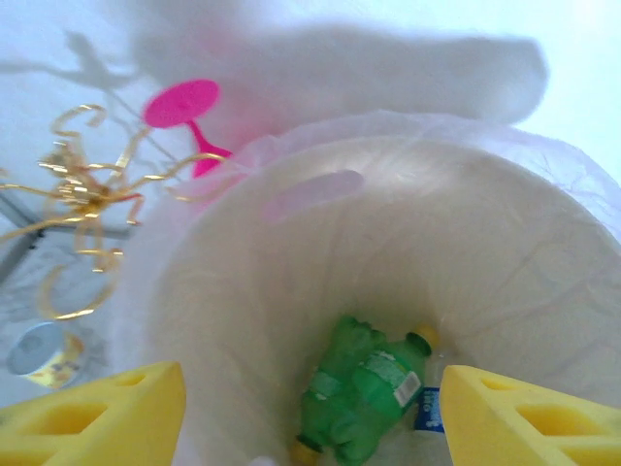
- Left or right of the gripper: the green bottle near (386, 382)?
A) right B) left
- A) right
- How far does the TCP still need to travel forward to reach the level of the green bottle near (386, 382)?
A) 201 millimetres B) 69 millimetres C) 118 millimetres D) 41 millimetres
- A) 201 millimetres
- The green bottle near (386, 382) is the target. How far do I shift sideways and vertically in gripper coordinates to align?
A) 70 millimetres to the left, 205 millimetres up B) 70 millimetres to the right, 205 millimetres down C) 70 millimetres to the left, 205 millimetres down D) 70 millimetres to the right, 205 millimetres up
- B) 70 millimetres to the right, 205 millimetres down
